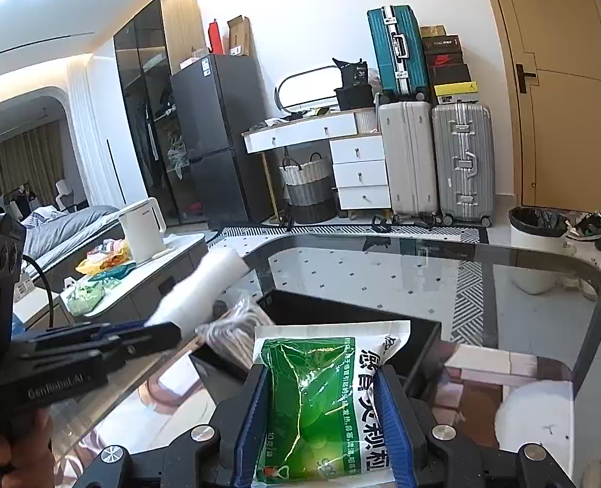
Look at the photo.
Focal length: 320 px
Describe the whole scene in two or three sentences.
Gripper jaws hold a green and white packet with Chinese writing over a glass-topped table, while another gripper on the left holds something white. Behind the table is a room with suitcases, a desk with drawers, a fridge and a wooden door. Part of a bed shows through an archway on the left.
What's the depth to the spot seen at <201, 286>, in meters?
0.21 meters
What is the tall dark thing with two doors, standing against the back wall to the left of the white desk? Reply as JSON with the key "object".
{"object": "refrigerator"}
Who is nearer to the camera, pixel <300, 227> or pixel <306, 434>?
pixel <306, 434>
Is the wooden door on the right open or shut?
Shut
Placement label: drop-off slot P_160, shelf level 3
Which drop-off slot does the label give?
P_160
